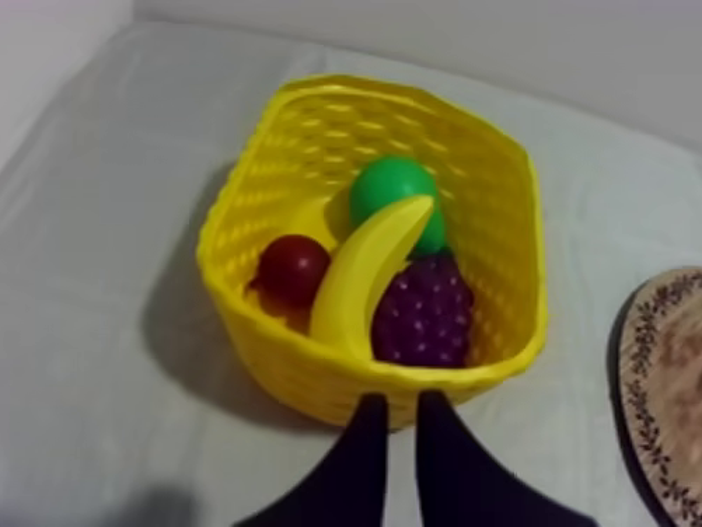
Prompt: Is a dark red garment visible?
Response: No

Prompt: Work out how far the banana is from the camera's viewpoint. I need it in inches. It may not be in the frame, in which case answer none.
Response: Looks like 13.0 in.

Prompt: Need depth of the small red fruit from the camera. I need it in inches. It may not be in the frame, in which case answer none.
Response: Close to 13.8 in.

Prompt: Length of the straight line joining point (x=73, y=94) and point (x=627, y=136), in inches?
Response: Roughly 26.0 in.

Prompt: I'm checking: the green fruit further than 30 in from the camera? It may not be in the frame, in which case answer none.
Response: No

